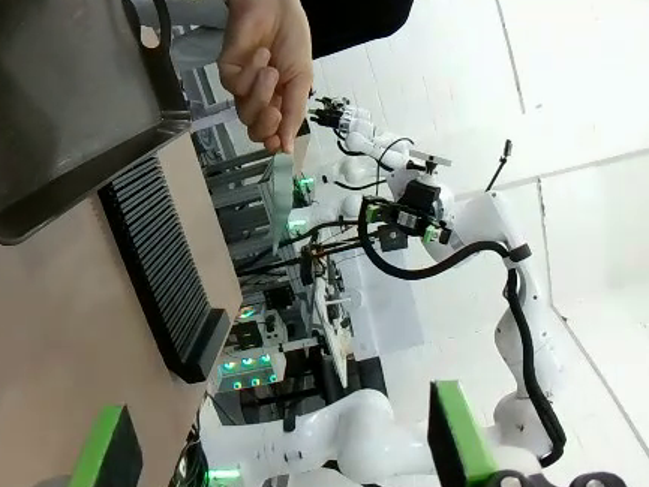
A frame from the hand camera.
Operator: I'd like the distance from the camera to point (600, 240). [cm]
Robot: 430 cm
Operator: I'd like the distance from the camera to point (167, 114). [cm]
Robot: 61 cm
Operator: I'd like the distance from the camera to point (306, 247). [cm]
Robot: 266 cm
Operator: I'd like the distance from the camera to point (582, 330). [cm]
Robot: 405 cm
Operator: I'd like the distance from the camera to point (585, 378). [cm]
Robot: 353 cm
Operator: I'd like the distance from the camera to point (483, 77). [cm]
Robot: 389 cm
Operator: Estimate, in the real 3D scene, the distance from point (306, 247) to point (363, 405). [cm]
Robot: 169 cm
Operator: distance from point (483, 77) to point (582, 330) (cm)?
Robot: 214 cm
